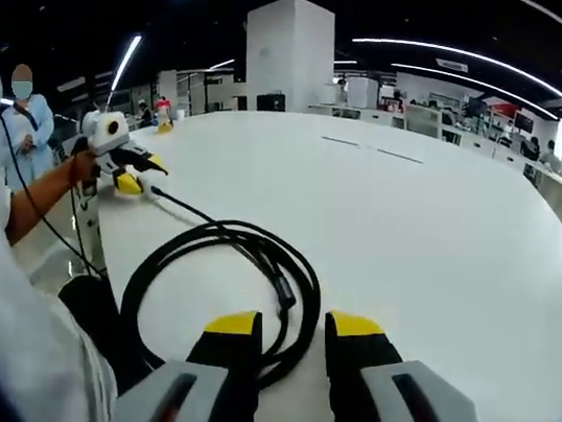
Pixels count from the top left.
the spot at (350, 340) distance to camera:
0.078 m
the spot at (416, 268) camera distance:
0.160 m
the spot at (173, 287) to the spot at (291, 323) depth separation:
0.024 m
